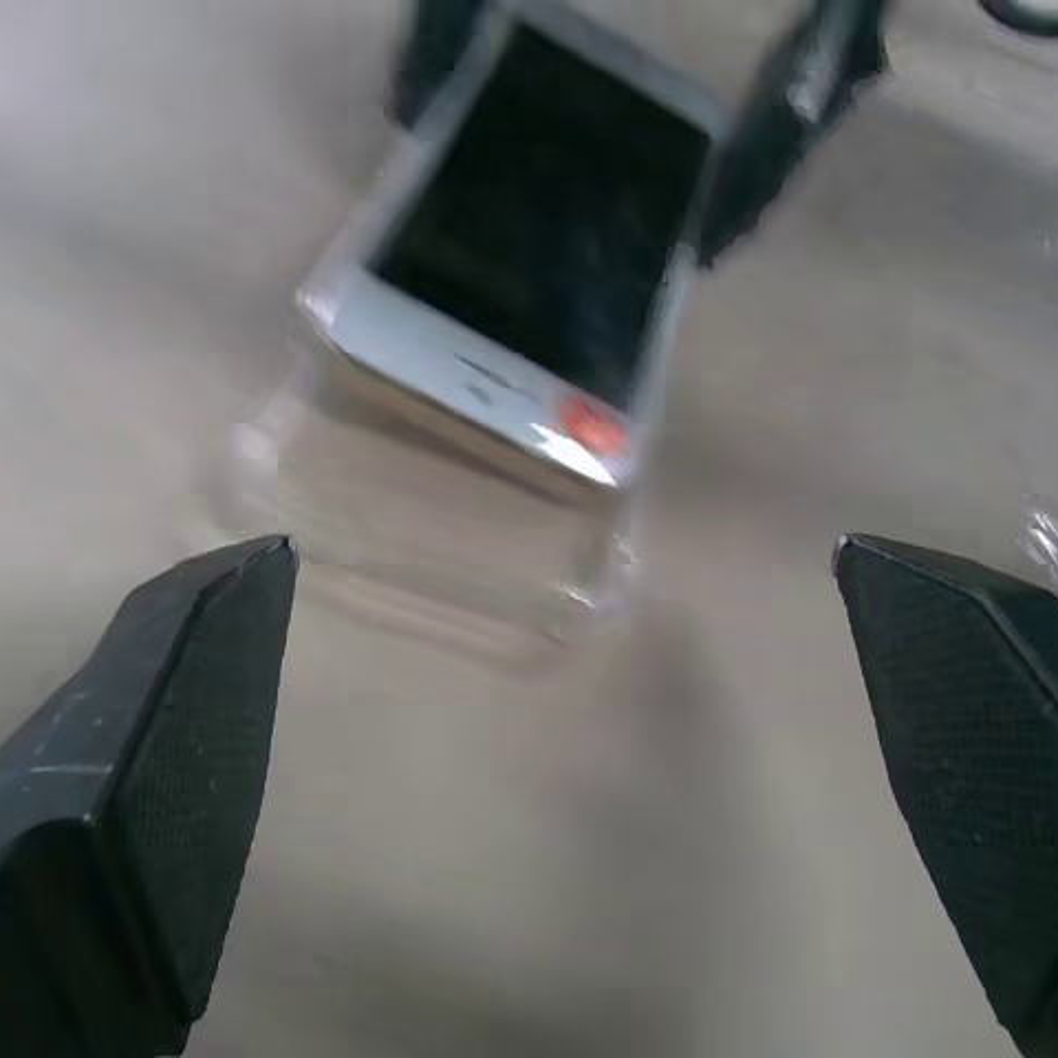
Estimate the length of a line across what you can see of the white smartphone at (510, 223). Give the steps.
Physical size ~ 5.6 cm
Edges: (393, 156), (676, 319)
Apparent size = sqrt((676 - 393)**2 + (319 - 156)**2) = 327 px
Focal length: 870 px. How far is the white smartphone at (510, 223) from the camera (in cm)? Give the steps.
Distance = focal length * physical size / apparent size = 870 * 5.6 / 327 = 14.9 cm
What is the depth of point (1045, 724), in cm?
6.4
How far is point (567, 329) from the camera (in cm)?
14.2
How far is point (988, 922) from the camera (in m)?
0.069
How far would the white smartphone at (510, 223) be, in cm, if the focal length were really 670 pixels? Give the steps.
Distance = focal length * physical size / apparent size = 670 * 5.6 / 327 = 11.5 cm
